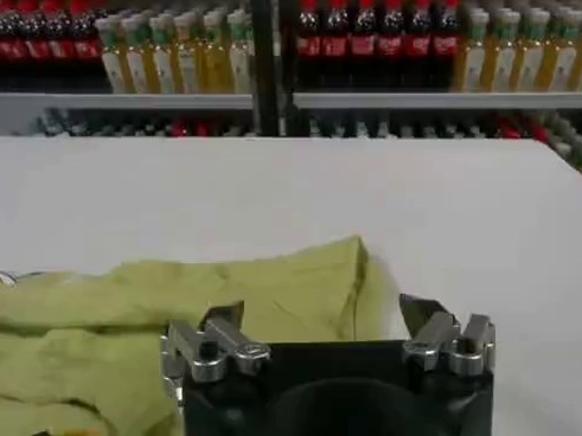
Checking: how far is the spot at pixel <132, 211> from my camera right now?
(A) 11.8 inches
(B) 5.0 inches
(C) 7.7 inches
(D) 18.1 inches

D

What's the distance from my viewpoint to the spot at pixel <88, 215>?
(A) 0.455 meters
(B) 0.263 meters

A

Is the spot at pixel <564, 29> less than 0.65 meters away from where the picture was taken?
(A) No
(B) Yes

A

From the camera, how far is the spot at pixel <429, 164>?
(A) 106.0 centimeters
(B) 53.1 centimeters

B

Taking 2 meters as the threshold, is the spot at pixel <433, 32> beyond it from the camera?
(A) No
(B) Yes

A

